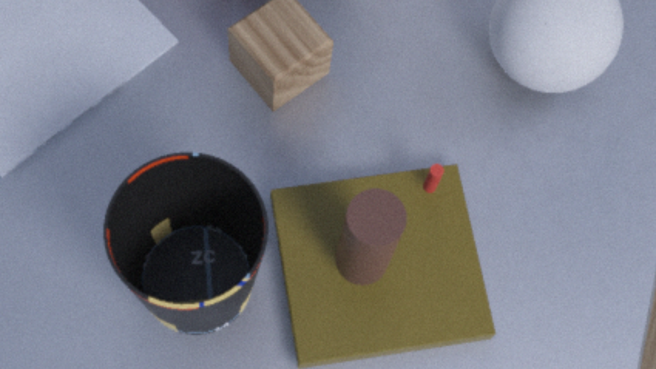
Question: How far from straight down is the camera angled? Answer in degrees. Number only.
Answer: 21

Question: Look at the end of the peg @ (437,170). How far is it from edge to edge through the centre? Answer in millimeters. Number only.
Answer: 6

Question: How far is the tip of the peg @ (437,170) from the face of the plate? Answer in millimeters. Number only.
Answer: 19

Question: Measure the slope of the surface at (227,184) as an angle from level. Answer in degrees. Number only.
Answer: 85

